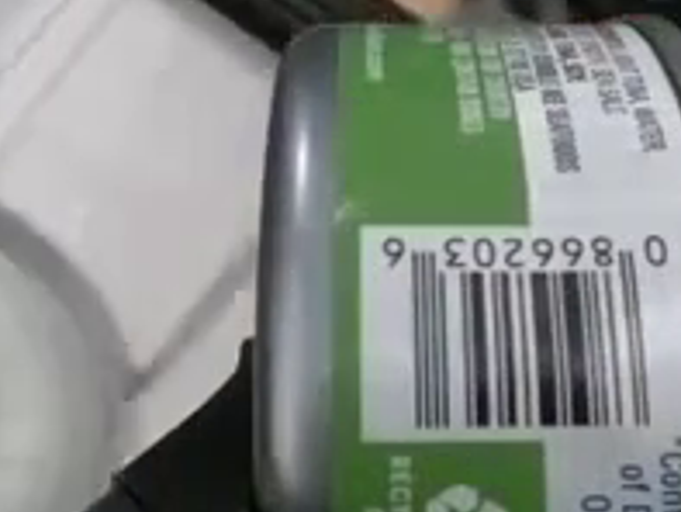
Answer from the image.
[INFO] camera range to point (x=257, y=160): 463 mm
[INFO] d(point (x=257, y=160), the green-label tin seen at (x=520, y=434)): 402 mm
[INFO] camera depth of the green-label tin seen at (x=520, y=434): 67 mm
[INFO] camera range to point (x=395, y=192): 76 mm
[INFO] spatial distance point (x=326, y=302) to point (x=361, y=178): 10 mm
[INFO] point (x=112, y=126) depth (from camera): 426 mm
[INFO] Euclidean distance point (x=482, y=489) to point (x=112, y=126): 377 mm
